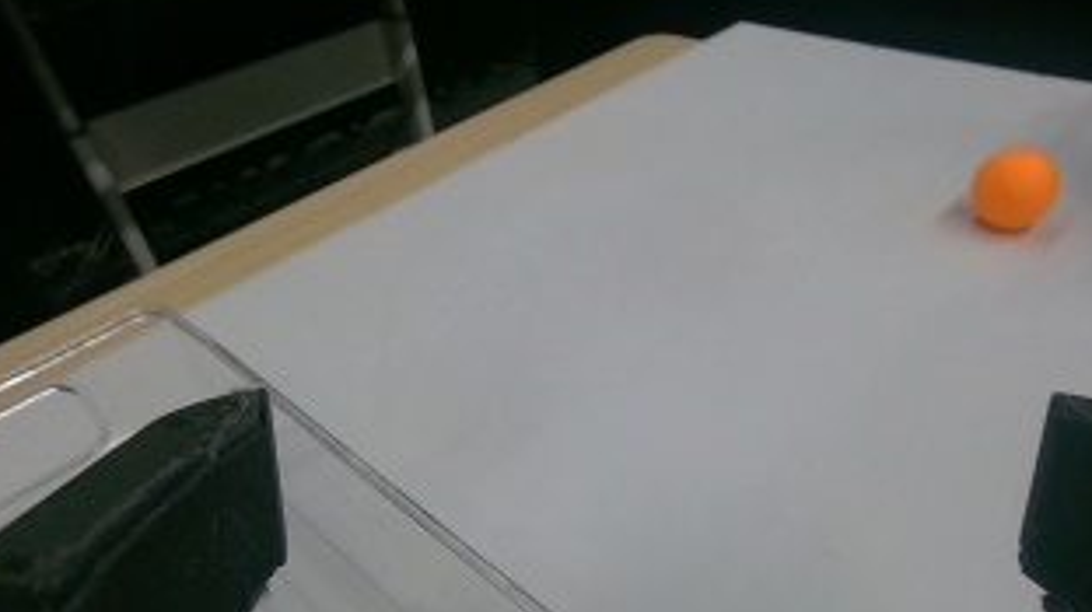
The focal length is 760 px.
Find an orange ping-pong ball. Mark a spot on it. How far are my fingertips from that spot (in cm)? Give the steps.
Where the fingertips would meet: pixel (649, 418), depth: about 11.4 cm
Orange ping-pong ball: pixel (1013, 183), depth: about 37.6 cm
Forward = object depth - fingertip depth = 37.6 - 11.4 = 26.2 cm
Right of the fingertips: about 20.4 cm
Down from the fingertips: about -9.9 cm
Straight-line distance = sqrt(forward^2 + right^2 + down^2) = sqrt(26.2^2 + 20.4^2 + (-9.9)^2) = 34.6 cm
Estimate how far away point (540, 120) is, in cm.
60.6
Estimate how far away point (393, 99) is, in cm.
220.8
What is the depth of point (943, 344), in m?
0.342
